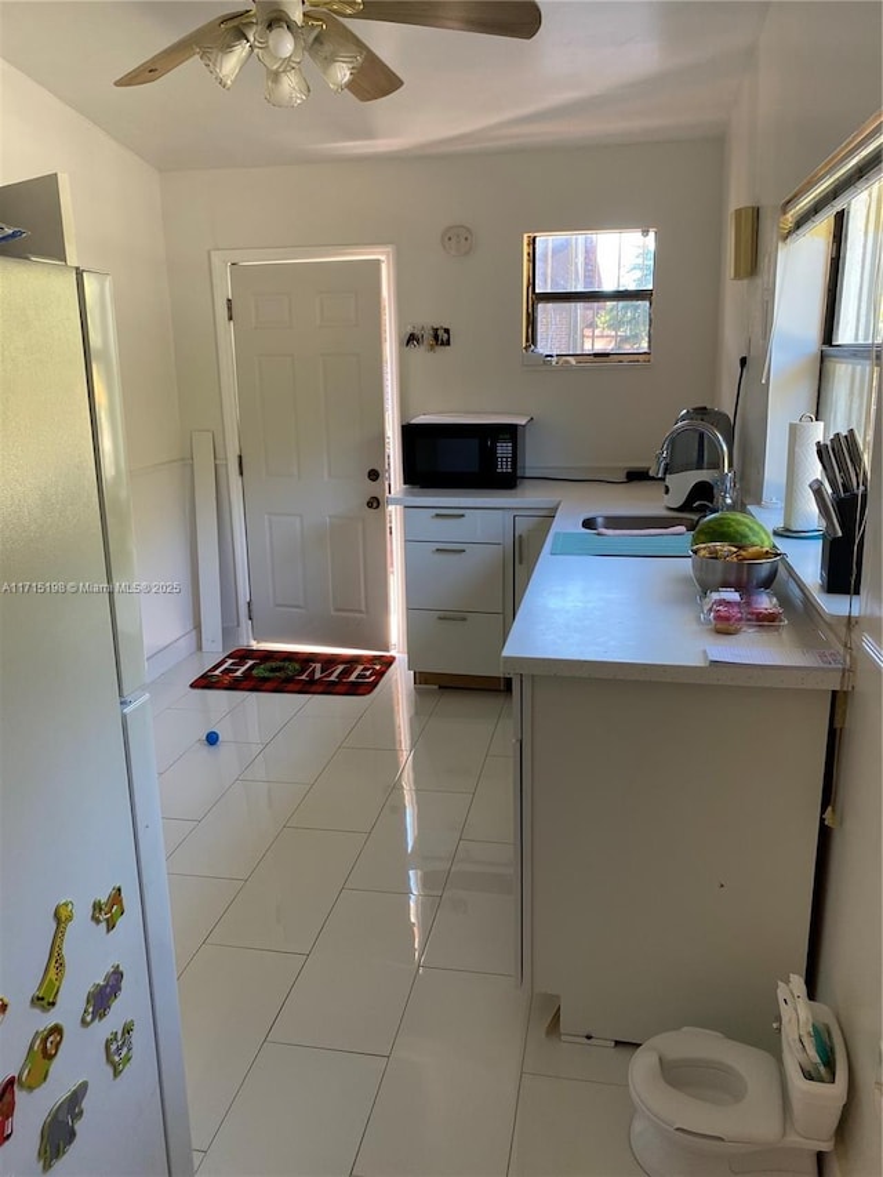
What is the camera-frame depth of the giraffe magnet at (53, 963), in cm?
112.5
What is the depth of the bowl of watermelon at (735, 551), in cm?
210.7
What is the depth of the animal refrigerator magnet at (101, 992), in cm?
124.1
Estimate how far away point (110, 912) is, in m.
1.255
